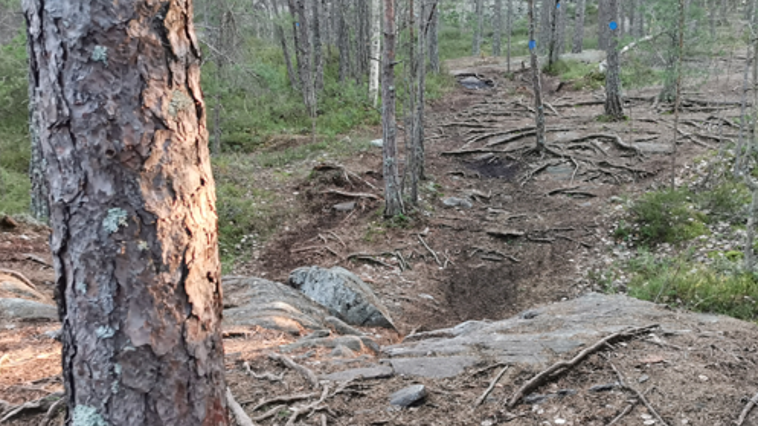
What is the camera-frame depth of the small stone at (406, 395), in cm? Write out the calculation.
Edge pixels: (389, 404), (427, 390)
Real size across the line of sight ≈ 27.9 cm
Size in the image = √((427 − 389)² + (404 − 390)²) = 40 px
Focal length ≈ 600 px
Distance from the camera = focal length × real size / size in the image = 600 × 27.9 / 40 = 418.5 cm
